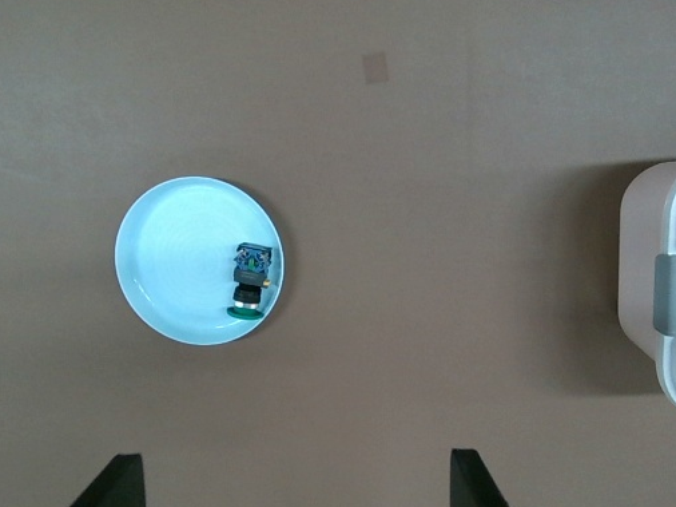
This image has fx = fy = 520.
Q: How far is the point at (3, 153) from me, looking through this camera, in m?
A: It's about 0.563 meters away.
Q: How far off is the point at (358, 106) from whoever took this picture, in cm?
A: About 53.5 centimeters.
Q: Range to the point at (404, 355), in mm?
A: 577 millimeters, roughly.
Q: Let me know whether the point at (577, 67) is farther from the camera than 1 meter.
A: no
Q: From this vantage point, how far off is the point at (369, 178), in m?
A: Its depth is about 0.547 meters.
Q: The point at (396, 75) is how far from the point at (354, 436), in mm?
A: Around 401 millimeters.
